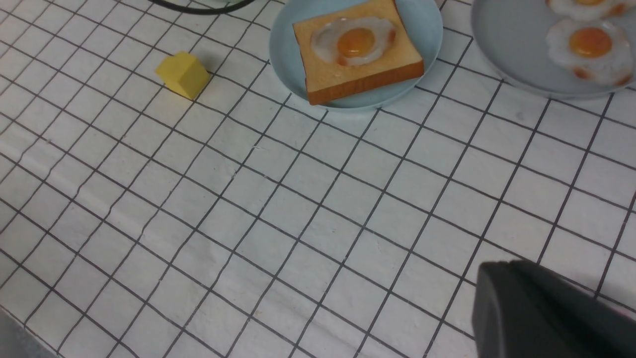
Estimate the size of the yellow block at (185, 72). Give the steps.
Actual size ≈ 4.7 cm
Opposite edges: (169, 89), (198, 60)
Apparent size = sqrt((198 - 169)^2 + (89 - 60)^2) = 41 px
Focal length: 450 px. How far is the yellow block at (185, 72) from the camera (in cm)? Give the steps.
Depth = focal length * actual size / apparent size = 450 * 4.7 / 41 = 51.6 cm
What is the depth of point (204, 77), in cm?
51.8
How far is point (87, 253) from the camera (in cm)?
46.0
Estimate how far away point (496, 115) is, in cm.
44.5
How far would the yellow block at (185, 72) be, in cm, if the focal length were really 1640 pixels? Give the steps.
Depth = focal length * actual size / apparent size = 1640 * 4.7 / 41 = 188.0 cm
